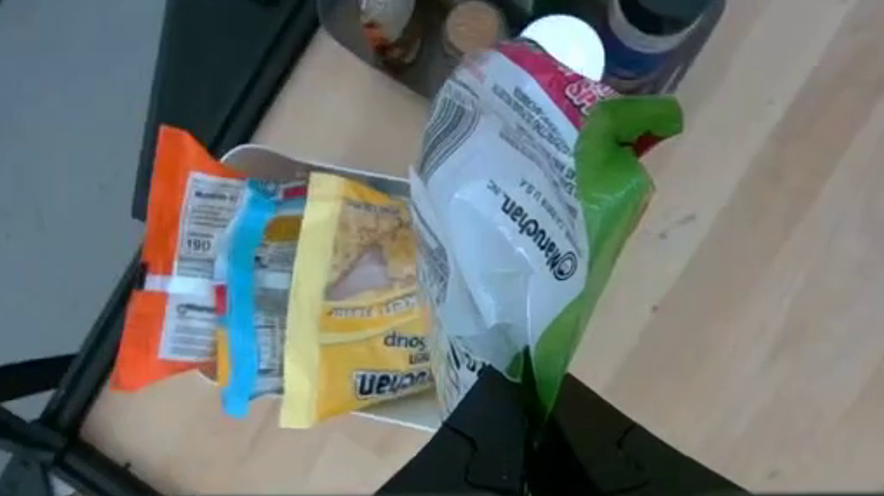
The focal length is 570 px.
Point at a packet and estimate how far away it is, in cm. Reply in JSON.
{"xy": [355, 345], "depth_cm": 28.6}
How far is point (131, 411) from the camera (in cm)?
41.1
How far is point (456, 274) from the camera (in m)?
0.103
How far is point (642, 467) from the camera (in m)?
0.063
